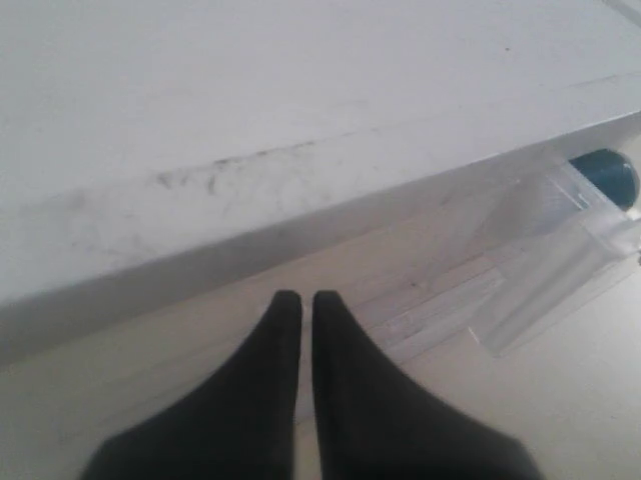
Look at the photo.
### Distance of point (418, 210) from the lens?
136 mm.

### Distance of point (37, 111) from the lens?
109 mm.

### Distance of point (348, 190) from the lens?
112 mm.

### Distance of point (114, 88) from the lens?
121 mm.

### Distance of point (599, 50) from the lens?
230 mm.

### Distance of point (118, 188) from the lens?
92 mm.

